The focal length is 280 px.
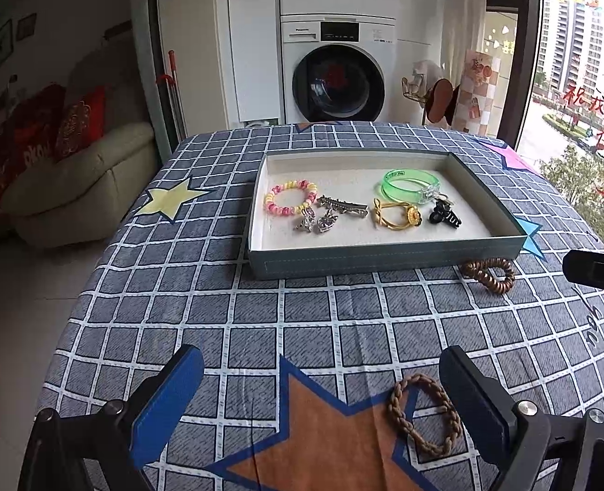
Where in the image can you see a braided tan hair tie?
[424,413]

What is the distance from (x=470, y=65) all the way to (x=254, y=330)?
1.284 meters

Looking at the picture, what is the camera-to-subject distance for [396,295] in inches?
9.18

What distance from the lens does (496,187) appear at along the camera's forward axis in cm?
37.8

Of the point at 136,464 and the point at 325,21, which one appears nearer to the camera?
the point at 136,464

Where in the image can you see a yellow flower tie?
(399, 218)

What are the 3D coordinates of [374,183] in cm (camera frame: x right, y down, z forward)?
(9.7, -8.5, 37.3)

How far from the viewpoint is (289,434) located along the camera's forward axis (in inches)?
6.12

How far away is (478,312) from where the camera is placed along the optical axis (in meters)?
0.212

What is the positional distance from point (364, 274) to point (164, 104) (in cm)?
129.3

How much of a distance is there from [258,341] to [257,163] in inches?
12.51

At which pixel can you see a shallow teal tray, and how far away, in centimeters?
(378, 259), 24.6 centimeters

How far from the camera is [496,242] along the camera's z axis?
0.778 feet

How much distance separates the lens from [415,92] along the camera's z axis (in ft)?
4.158

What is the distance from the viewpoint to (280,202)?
0.350 metres

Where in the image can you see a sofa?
[84,181]

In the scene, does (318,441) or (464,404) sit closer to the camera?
(464,404)

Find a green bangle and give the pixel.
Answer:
(410, 183)

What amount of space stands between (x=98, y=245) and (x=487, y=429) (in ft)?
5.060

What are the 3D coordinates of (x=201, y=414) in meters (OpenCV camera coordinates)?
(-0.073, 0.117, 0.166)

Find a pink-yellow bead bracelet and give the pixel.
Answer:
(291,197)

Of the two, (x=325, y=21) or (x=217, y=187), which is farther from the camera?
(x=325, y=21)

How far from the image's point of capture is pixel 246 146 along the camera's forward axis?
512 millimetres
